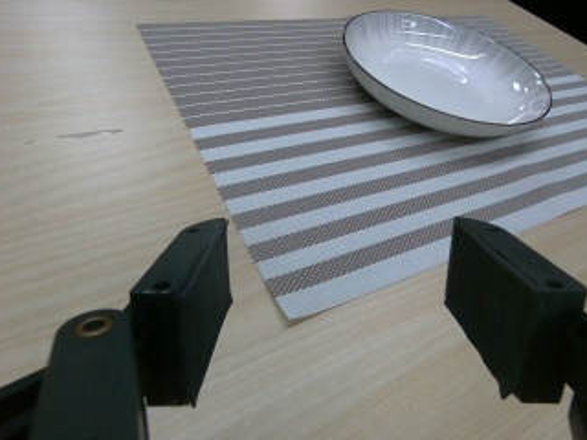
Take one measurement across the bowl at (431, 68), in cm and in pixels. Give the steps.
Actual size ≈ 17.3 cm
Edge pixels: (343, 35), (544, 115)
Size in the image = sqrt((544 - 343)^2 + (115 - 35)^2) = 216 px
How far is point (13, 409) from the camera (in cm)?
6.0
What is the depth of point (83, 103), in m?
0.26
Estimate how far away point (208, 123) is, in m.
0.27
